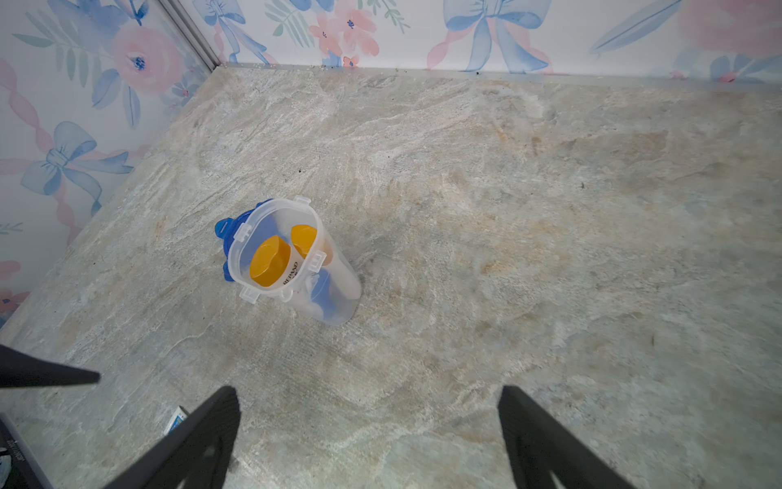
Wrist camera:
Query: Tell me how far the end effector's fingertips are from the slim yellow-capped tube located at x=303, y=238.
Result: 0.169 metres
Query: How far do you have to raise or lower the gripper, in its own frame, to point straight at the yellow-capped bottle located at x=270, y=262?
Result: down 0.032 metres
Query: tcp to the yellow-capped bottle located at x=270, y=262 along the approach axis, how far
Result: 0.144 metres
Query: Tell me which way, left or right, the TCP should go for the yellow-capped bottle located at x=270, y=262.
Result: left
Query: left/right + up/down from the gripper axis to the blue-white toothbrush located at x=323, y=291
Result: left 0.046 metres / down 0.055 metres
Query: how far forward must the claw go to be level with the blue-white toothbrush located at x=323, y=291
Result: 0.136 metres
